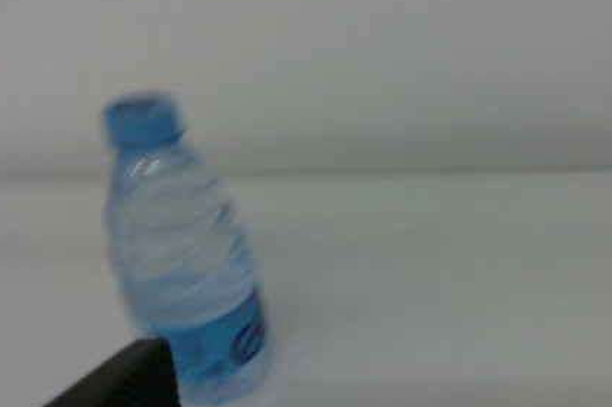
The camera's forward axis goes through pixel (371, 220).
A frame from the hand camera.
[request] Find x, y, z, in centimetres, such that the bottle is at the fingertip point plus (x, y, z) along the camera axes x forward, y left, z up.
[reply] [20.5, 8.4, -3.0]
